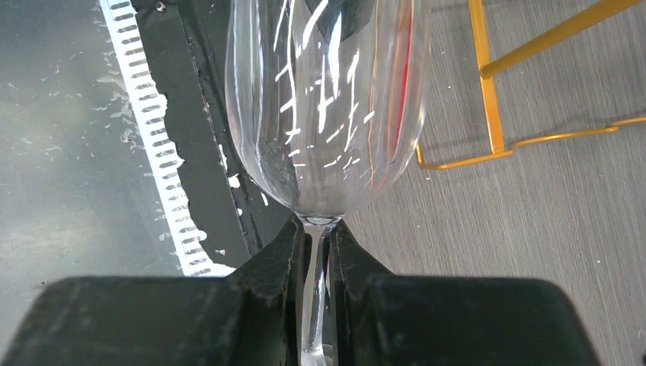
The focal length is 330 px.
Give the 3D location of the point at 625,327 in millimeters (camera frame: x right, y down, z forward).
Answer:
(331, 158, 360)

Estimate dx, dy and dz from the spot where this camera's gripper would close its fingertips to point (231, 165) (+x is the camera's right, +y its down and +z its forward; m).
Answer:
(-0.088, -0.036, 0.173)

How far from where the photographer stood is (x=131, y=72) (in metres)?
0.31

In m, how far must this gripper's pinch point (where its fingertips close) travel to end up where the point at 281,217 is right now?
0.18

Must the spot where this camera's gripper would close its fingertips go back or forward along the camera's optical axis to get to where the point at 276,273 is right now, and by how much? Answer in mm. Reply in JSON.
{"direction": "back", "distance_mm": 69}

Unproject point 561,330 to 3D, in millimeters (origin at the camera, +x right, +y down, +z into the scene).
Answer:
(23, 14, 32)

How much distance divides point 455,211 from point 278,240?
277 millimetres

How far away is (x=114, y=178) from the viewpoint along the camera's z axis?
31.3 centimetres

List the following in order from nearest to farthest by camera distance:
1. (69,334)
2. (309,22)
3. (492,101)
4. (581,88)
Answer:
1. (69,334)
2. (309,22)
3. (492,101)
4. (581,88)

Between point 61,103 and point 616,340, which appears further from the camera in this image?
point 616,340

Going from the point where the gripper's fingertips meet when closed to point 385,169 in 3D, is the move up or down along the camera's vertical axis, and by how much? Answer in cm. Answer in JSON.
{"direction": "up", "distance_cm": 2.1}

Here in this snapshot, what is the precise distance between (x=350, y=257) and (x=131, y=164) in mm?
295

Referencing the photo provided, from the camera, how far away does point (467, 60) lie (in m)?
0.33

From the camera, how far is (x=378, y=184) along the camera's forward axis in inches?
3.88

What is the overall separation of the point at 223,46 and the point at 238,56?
25.4cm

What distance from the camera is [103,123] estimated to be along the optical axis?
30.9 centimetres

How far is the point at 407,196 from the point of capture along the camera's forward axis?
33.6 cm

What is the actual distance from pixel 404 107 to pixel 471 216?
289 mm

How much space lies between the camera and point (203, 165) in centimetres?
31.8

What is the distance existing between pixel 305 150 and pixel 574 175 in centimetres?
37.2

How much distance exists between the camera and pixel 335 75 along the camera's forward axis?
84mm

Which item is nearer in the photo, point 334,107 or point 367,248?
point 334,107

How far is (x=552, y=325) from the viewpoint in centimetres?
3.2

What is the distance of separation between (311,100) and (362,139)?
0.67 inches

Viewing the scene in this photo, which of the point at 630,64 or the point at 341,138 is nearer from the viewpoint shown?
the point at 341,138

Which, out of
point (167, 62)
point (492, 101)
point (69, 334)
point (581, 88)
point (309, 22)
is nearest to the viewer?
point (69, 334)

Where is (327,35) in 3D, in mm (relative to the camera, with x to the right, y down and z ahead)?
(1, -37, 82)
